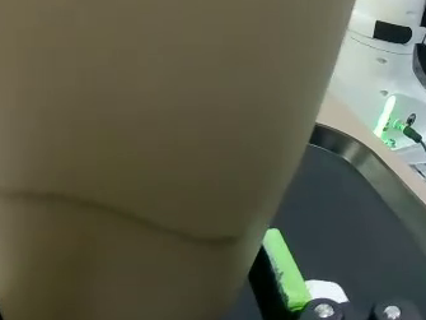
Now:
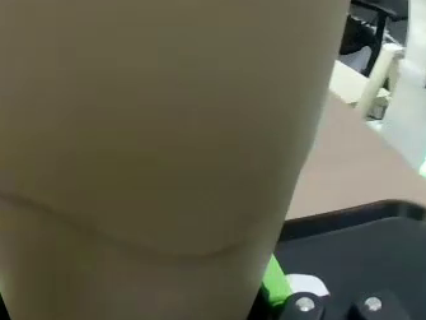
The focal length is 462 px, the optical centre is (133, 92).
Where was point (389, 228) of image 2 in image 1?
hidden
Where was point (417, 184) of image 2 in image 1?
[341, 116]
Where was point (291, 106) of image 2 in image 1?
on the gripper
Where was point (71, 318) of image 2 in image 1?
on the gripper
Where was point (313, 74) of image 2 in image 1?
on the gripper
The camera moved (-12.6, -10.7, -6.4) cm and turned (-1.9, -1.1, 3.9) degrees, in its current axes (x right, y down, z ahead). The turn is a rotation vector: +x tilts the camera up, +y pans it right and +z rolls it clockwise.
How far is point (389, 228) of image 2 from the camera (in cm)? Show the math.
Same point in image 1: hidden, so can't triangulate
Estimated depth ≈ 37.5 cm
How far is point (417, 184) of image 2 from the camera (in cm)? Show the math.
Same point in image 1: (341, 116)
Lens distortion: too large to triangulate
Estimated depth ≈ 44.2 cm
